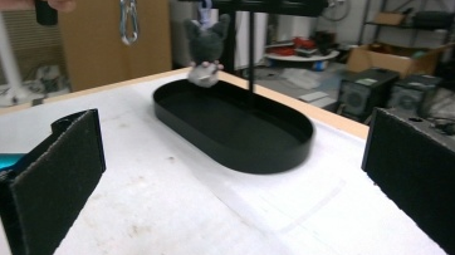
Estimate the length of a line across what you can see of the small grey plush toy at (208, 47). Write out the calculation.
Actual size ≈ 10.3 cm
Edge pixels: (207, 26), (211, 84)
Size in pixels = √((211 - 207)² + (84 - 26)²) = 58 px
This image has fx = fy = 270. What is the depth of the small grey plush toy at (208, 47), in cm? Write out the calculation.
Distance = focal length × actual size / size in pixels = 270 × 10.3 / 58 = 47.9 cm
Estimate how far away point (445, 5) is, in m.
2.406
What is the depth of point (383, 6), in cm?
282.8
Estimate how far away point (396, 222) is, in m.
0.259
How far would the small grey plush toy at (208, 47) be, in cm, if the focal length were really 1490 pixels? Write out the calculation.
Distance = focal length × actual size / size in pixels = 1490 × 10.3 / 58 = 264.6 cm
